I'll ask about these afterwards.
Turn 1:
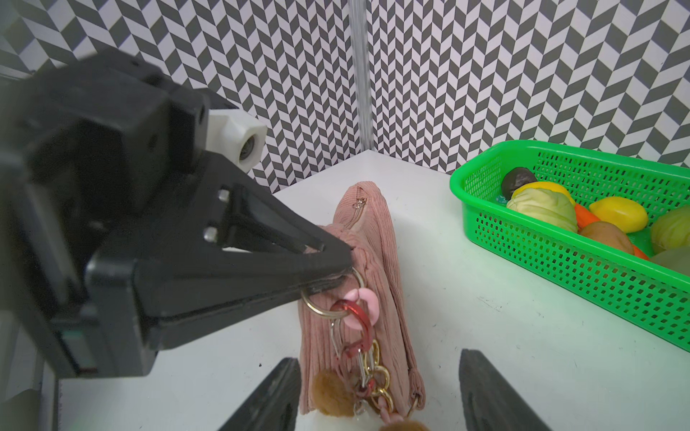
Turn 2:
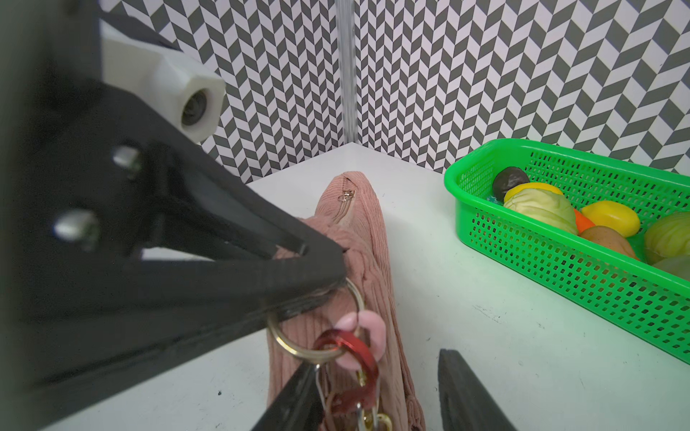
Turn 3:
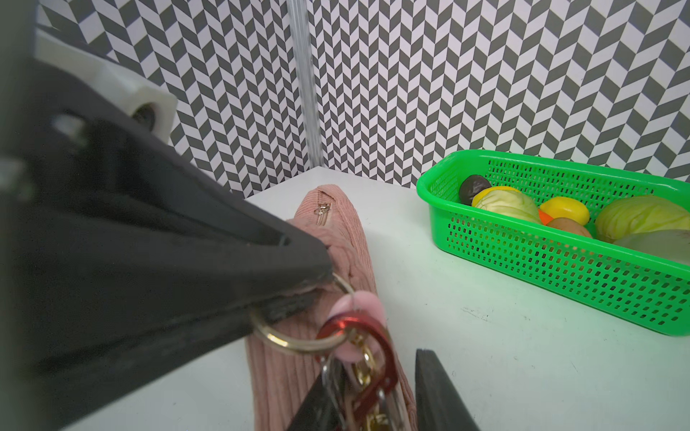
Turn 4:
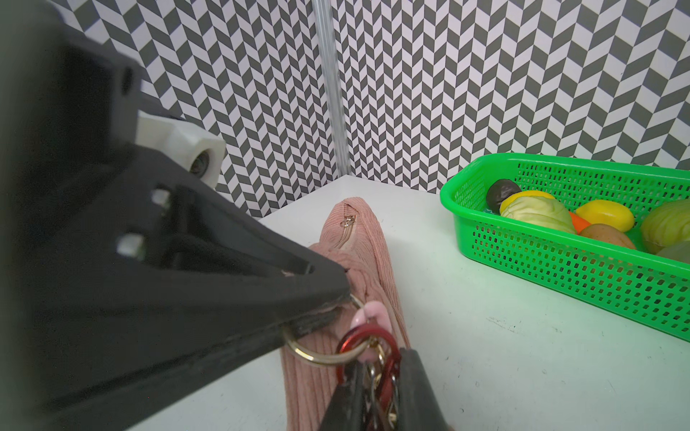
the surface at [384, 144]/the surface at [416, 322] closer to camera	The surface at [416, 322]
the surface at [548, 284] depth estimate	30.1 centimetres
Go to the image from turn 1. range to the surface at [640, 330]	26.7 centimetres
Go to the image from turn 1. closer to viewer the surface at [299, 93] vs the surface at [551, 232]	The surface at [551, 232]
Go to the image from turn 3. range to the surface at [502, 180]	45.2 centimetres
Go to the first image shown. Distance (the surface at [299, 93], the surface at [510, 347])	61.2 centimetres
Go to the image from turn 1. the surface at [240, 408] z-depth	6.3 centimetres
